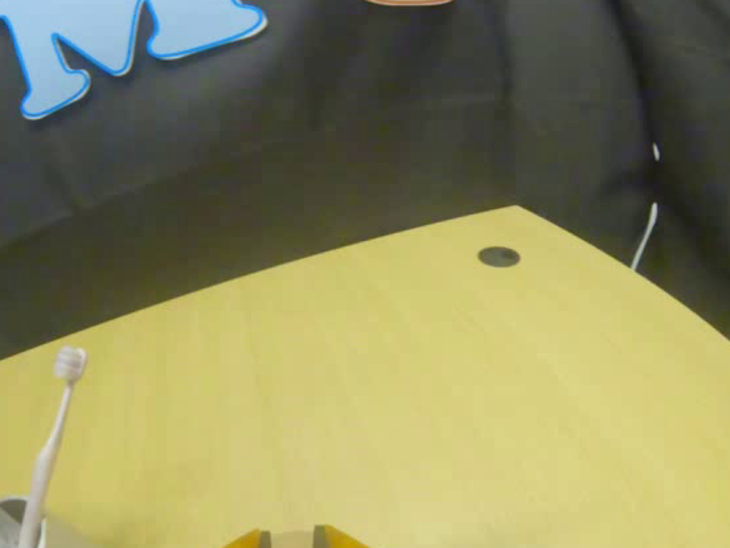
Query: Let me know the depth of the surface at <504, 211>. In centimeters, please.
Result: 60.0 centimeters
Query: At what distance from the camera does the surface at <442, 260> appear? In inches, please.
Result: 19.8 inches
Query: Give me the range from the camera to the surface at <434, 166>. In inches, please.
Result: 21.3 inches
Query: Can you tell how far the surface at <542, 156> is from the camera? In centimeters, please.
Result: 55.3 centimeters
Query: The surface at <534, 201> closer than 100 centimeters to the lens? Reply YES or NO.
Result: YES
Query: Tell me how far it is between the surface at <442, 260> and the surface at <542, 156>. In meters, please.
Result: 0.240 meters
